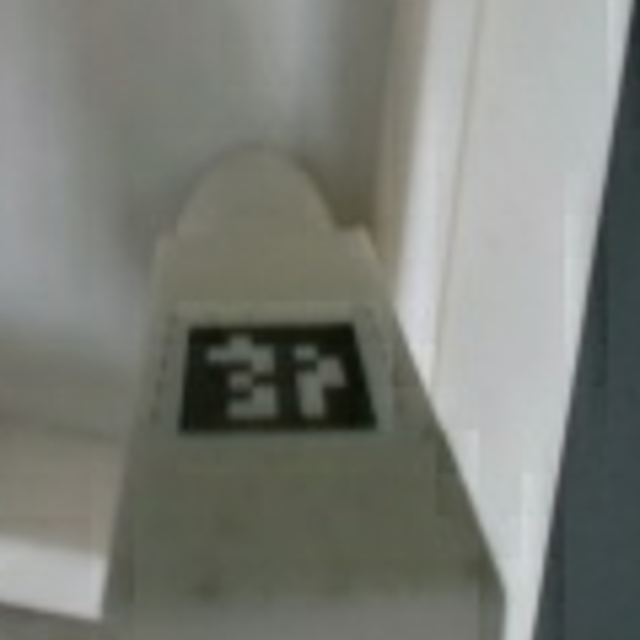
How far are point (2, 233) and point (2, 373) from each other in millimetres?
16

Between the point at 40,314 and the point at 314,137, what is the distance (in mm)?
54

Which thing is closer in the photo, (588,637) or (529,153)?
(529,153)

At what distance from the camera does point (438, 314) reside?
0.434ft

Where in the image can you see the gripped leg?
[293, 551]

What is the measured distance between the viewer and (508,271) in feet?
0.432

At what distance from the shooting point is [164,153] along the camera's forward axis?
0.494ft

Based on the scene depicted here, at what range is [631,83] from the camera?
0.520 ft

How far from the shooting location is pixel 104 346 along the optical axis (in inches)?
6.15

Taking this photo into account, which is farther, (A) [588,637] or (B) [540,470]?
(A) [588,637]

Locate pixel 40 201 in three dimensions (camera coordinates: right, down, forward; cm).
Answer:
(-5.1, -1.2, 15.0)

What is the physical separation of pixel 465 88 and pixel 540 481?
3.8 centimetres

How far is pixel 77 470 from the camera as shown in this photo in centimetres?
15.2

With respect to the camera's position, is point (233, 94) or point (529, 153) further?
point (233, 94)

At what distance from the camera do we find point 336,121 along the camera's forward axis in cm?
15.3

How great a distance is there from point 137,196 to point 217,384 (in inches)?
2.92

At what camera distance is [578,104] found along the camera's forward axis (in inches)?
5.03

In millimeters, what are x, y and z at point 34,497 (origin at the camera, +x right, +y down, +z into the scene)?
(-50, 18, 145)
